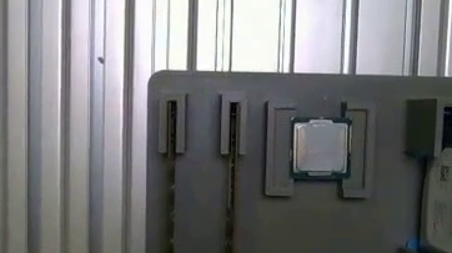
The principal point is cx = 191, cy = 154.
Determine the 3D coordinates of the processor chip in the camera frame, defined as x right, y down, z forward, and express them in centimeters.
(7.6, -0.3, 29.3)
